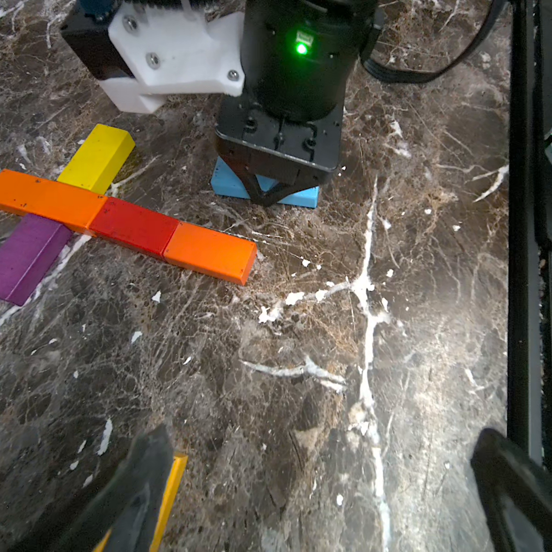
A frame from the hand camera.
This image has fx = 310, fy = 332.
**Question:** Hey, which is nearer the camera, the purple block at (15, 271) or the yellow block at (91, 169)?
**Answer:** That's the purple block.

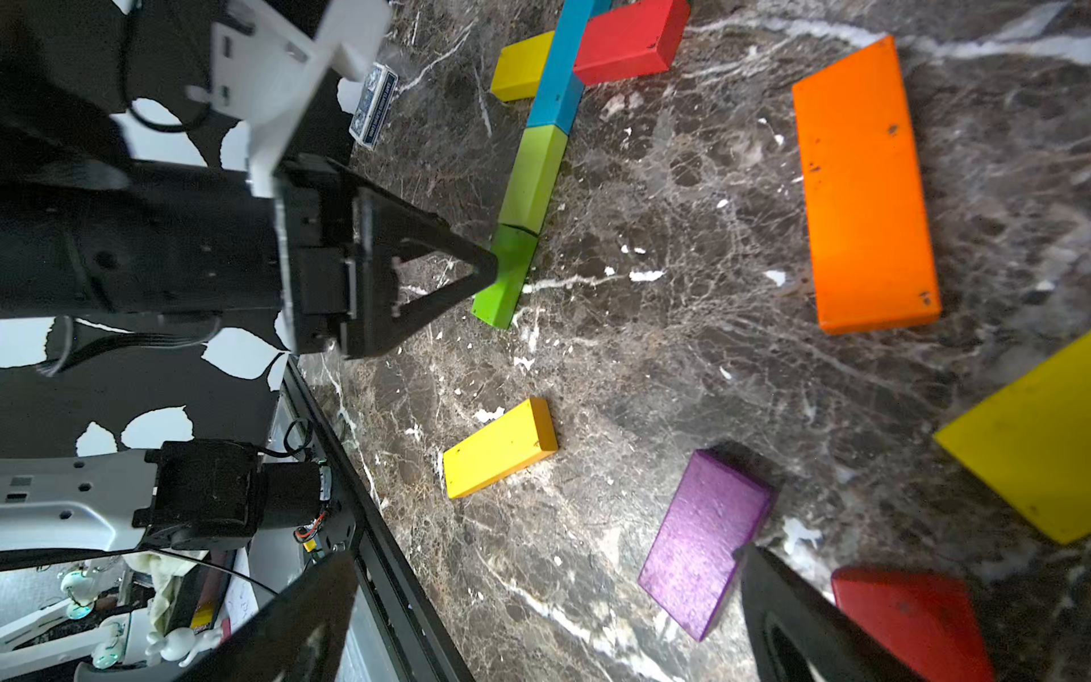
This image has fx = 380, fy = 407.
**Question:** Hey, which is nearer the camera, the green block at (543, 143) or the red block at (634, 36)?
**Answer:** That's the red block.

